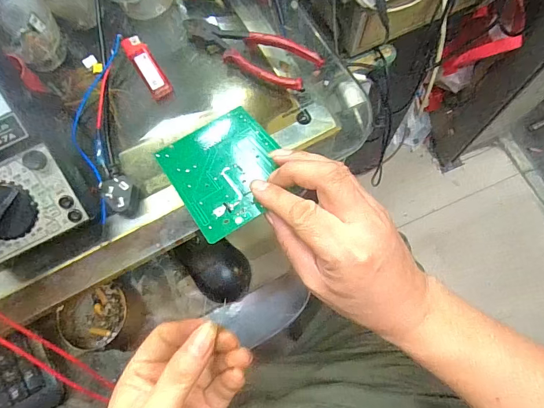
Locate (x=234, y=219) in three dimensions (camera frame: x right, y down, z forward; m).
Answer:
(-0.028, 0.012, 0.278)

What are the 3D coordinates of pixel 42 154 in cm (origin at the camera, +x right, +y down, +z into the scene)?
(-18.2, -3.9, 29.4)

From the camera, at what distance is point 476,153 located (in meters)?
1.286

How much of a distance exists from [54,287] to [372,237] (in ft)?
0.921

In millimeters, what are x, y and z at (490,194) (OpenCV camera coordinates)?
(735, -32, 1250)

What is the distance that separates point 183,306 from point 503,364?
32.2cm

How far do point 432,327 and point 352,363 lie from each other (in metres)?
0.243

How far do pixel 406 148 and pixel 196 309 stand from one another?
1.048 meters

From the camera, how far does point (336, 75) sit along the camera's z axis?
1.903ft

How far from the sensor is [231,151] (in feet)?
1.046

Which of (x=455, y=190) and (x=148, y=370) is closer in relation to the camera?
(x=148, y=370)

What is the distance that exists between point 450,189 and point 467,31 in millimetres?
667

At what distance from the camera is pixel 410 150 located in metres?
1.276

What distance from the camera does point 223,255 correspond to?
43.1cm

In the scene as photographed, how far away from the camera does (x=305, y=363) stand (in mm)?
507

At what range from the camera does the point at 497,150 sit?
1.289m

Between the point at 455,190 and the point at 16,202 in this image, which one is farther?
the point at 455,190

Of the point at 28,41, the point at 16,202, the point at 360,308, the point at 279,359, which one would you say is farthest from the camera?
the point at 279,359

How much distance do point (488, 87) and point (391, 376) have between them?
807 mm

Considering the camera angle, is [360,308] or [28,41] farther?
[28,41]

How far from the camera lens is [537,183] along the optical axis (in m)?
1.265

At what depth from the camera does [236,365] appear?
249 millimetres

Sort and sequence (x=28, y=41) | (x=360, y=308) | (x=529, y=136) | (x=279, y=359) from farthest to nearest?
(x=529, y=136), (x=279, y=359), (x=28, y=41), (x=360, y=308)
